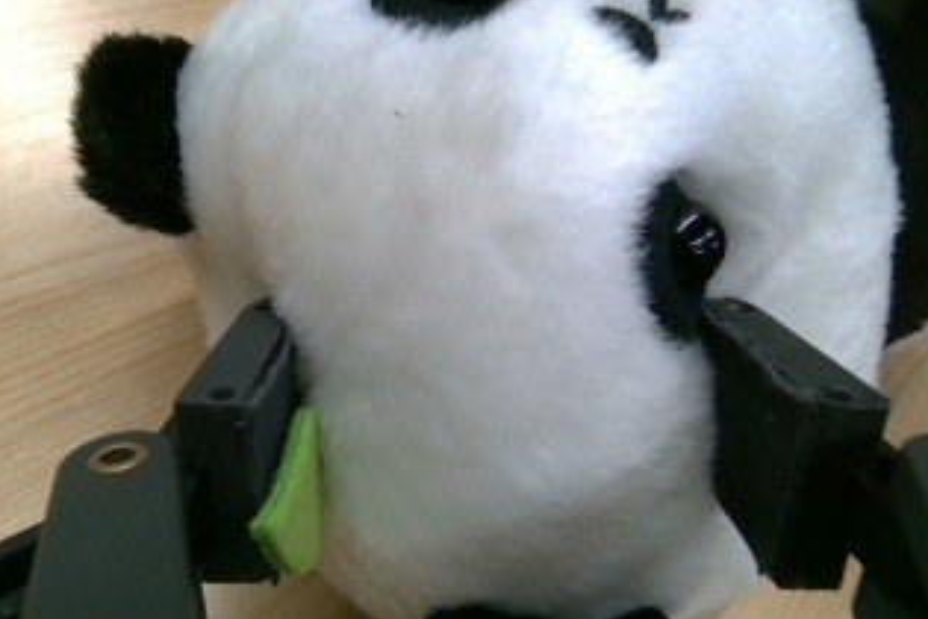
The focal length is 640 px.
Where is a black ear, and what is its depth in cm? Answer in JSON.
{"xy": [128, 72], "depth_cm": 10.7}
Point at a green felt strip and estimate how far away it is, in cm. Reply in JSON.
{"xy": [284, 529], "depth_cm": 7.5}
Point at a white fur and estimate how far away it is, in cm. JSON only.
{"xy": [428, 166], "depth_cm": 8.6}
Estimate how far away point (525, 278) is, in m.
0.084
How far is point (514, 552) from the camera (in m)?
0.094
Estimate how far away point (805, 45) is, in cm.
9.1
